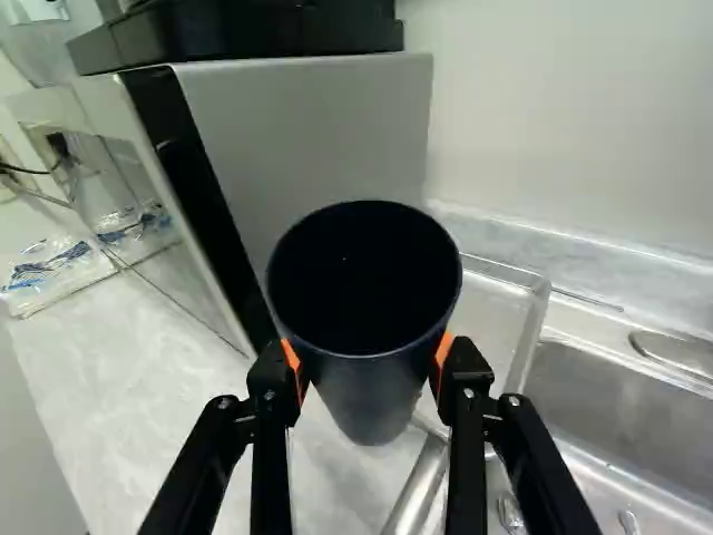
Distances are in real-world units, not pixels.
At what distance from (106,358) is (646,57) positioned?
2.675ft

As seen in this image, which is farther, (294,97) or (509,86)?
(509,86)

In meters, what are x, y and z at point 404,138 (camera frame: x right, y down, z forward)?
(0.050, -0.192, 0.359)

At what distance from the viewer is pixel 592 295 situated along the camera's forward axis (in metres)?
0.430

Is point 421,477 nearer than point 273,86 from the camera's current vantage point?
No

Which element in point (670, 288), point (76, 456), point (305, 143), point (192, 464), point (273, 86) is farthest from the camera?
point (670, 288)

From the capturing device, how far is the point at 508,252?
47.9 cm

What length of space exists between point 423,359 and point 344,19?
1.048 feet

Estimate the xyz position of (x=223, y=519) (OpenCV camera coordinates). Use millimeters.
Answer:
(-136, 225, 245)

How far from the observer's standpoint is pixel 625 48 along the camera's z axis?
294 millimetres

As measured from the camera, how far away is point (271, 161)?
0.204 metres

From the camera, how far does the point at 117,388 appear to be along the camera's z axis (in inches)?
13.97

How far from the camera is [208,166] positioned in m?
0.172

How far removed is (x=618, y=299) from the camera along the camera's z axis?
1.358 ft

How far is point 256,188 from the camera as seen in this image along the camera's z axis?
0.664ft

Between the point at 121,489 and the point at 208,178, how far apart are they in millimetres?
338

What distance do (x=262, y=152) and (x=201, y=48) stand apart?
7.4 centimetres
